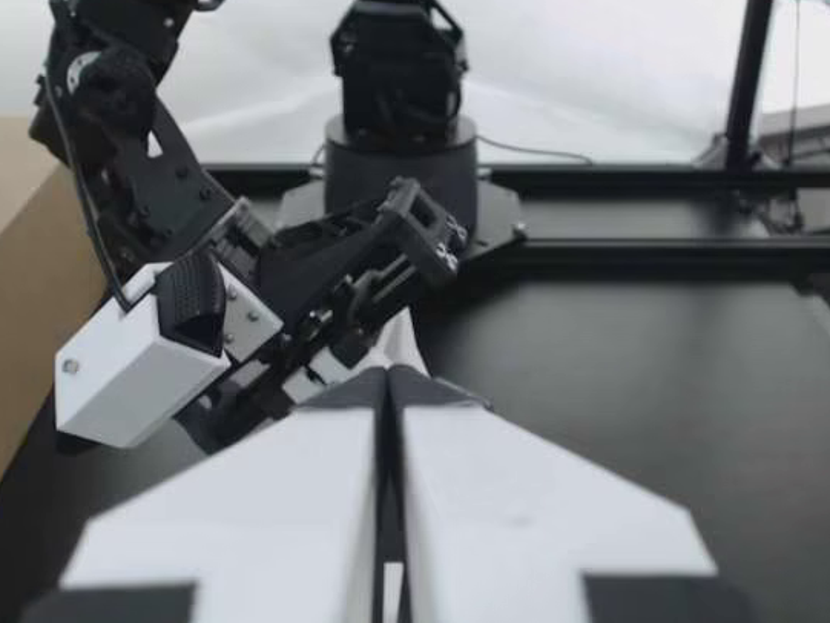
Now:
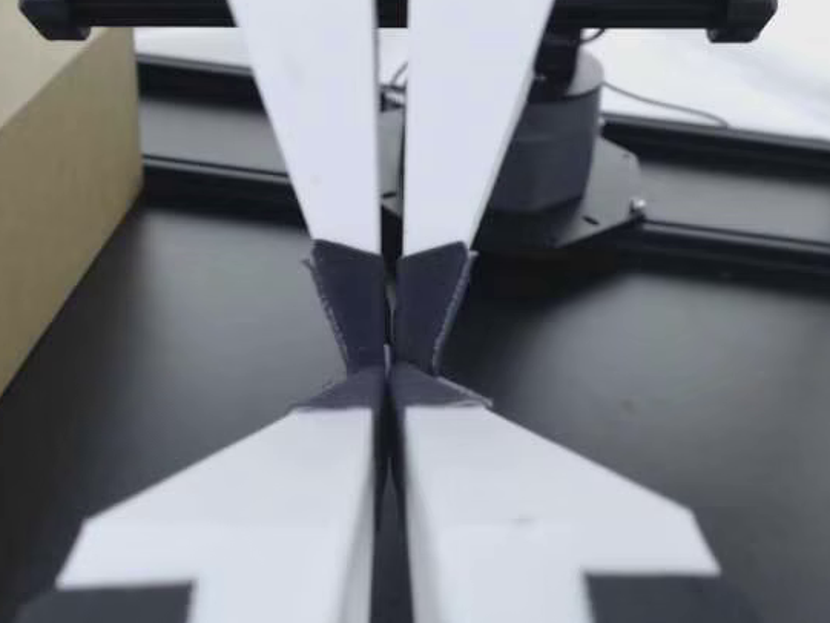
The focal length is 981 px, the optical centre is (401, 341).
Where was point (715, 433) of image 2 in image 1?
[596, 384]
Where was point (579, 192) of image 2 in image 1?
[471, 223]
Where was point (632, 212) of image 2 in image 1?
[515, 233]
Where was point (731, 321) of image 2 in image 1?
[604, 305]
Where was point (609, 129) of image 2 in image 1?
[495, 177]
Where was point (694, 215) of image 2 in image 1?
[570, 233]
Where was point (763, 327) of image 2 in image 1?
[630, 306]
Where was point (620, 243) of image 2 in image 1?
[511, 261]
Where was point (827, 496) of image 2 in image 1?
[685, 415]
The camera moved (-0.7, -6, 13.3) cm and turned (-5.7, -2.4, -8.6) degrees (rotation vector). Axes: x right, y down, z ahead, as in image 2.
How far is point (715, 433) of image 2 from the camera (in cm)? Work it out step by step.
Same point in image 1: (596, 384)
Lens distortion: small
Without the rotation = (596, 384) rotated by (5.7, 2.4, 8.6) degrees = (637, 319)
Parallax in y = 319 - 433 = -114 px
Pixels from centre = 319 - 341 = -22 px
Depth = (focal length * move down - pixels from centre * move ahead) / parallax = (981 * (-6) - (-22) * 13.3) / (-114) = (-5886 - (-292.6)) / (-114) = -5593.4 / (-114) = 49.1 cm
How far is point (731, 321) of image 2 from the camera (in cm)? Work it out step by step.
Same point in image 1: (604, 305)
Lens distortion: small
Without the rotation = (604, 305) rotated by (5.7, 2.4, 8.6) degrees = (659, 241)
Parallax in y = 241 - 321 = -80 px
Pixels from centre = 241 - 341 = -100 px
Depth = (focal length * move down - pixels from centre * move ahead) / parallax = (981 * (-6) - (-100) * 13.3) / (-80) = (-5886 - (-1330)) / (-80) = -4556 / (-80) = 57.0 cm
